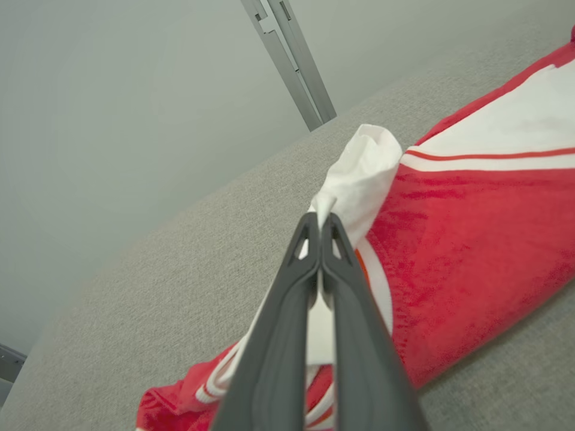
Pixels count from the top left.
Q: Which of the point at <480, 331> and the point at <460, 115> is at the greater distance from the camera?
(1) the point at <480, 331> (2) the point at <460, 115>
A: (2)
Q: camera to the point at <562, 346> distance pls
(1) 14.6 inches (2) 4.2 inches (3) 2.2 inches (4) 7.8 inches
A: (2)
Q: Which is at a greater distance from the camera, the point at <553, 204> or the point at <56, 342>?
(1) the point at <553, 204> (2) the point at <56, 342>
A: (2)
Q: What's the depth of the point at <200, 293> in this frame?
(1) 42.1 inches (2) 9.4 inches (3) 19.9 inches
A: (2)
